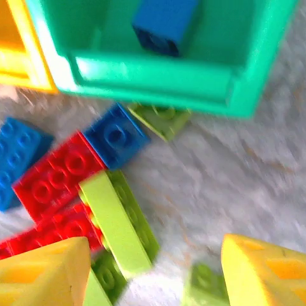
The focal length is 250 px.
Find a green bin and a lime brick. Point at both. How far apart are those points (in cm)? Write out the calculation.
Green bin: at (152, 80), depth ≈ 14.0 cm
Lime brick: at (118, 222), depth ≈ 14.9 cm
Gap in the image plane ≈ 8.5 cm
Depth gap = 14.9 − 14.0 = 0.9 cm
Total distance = √(gap in the image plane² + depth gap²) = √(8.5² + 0.9²) = 8.5 cm
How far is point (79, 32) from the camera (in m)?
0.153
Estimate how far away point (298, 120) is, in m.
0.162
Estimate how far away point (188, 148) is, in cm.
17.4
